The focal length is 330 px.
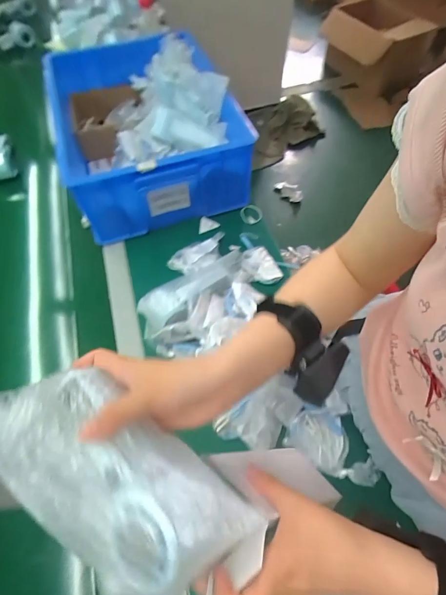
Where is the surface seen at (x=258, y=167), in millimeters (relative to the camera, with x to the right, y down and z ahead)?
(213, -785, 1966)

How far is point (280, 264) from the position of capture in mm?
629

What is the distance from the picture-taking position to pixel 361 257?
0.300 m

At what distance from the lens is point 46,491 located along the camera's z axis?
0.685 ft

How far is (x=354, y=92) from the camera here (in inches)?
93.01

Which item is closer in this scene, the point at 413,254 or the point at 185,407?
the point at 185,407

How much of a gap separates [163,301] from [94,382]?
27.9 centimetres

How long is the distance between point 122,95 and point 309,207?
4.151 feet

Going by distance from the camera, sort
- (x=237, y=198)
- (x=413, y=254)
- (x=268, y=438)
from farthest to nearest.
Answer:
(x=237, y=198), (x=268, y=438), (x=413, y=254)

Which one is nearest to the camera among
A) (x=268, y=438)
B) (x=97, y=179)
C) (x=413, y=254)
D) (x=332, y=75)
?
(x=413, y=254)

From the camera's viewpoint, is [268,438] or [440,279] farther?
[268,438]

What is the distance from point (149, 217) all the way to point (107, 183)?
0.409 ft

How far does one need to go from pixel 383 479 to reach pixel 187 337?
1.123ft

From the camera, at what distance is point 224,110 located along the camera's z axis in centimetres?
66.2

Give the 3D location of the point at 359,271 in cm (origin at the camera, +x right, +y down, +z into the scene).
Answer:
(13.0, -2.5, 30.9)

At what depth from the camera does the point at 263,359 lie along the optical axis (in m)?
0.273

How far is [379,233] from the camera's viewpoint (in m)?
0.280

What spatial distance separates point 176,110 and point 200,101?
5.3 centimetres

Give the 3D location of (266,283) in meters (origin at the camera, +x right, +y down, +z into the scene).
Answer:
(0.080, -0.026, 0.606)

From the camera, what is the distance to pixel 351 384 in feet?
1.420

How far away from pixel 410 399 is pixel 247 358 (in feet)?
0.508

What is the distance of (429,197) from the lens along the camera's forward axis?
0.211 meters

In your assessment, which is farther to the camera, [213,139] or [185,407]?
[213,139]
